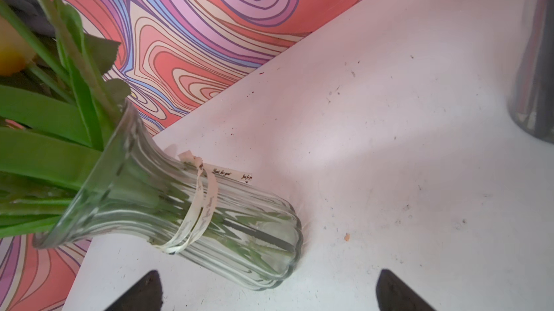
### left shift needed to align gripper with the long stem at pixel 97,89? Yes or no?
Yes.

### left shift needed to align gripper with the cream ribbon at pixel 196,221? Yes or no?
Yes.

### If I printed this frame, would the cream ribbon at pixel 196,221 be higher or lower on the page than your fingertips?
In the frame, the cream ribbon at pixel 196,221 appears higher than the fingertips.

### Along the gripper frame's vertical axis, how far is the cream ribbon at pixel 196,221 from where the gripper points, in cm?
It's 3.1cm down in the gripper's frame.

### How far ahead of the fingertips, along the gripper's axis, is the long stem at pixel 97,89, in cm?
6.1cm along the approach axis.

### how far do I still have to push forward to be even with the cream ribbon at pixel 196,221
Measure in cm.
6.9cm or so.

